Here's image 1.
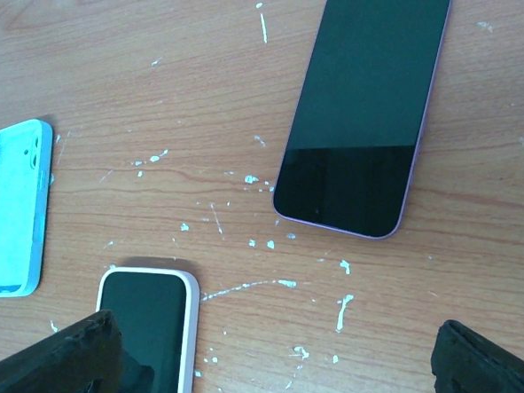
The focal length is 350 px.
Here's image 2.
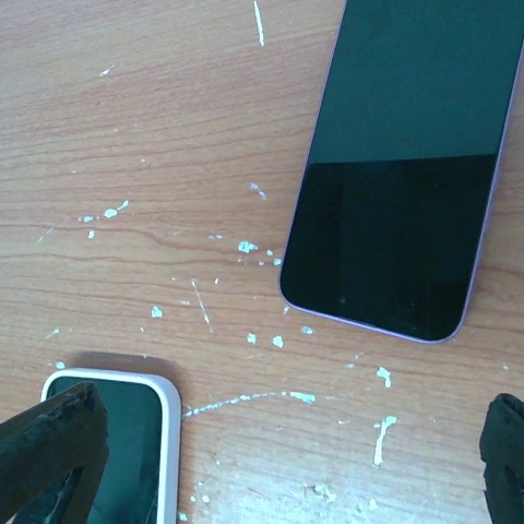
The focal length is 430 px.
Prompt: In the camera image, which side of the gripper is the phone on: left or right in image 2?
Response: Right

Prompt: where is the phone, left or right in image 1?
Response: Right

